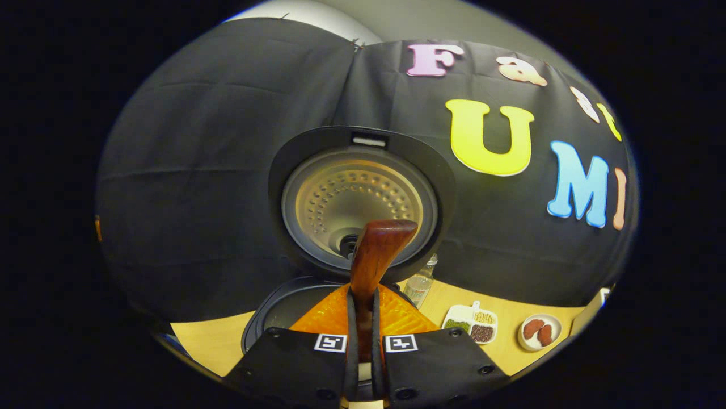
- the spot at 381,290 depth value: 122mm
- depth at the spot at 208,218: 461mm
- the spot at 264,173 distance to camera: 619mm
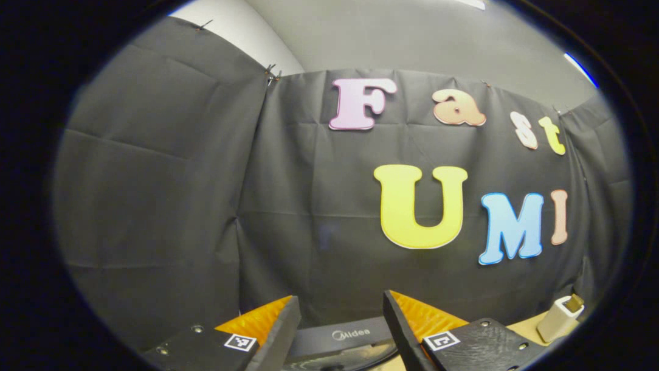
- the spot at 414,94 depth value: 788mm
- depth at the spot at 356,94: 841mm
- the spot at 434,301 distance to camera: 515mm
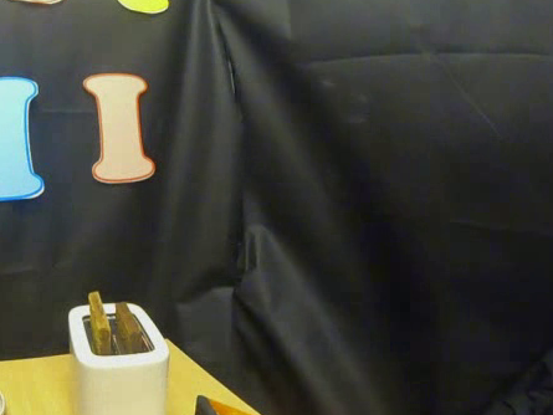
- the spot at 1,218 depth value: 726mm
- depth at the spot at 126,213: 968mm
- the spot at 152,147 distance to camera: 1030mm
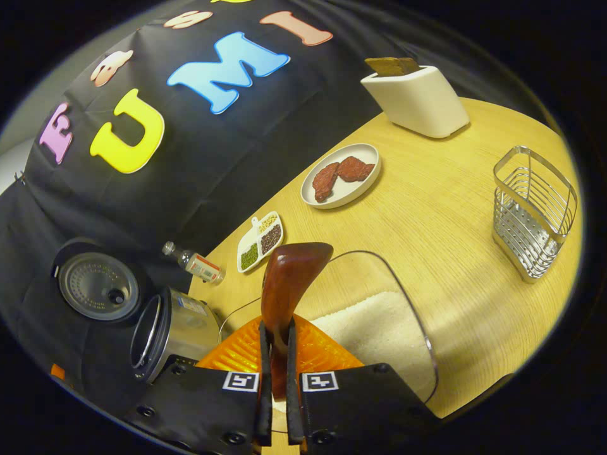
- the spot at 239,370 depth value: 67mm
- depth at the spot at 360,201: 384mm
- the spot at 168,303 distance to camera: 265mm
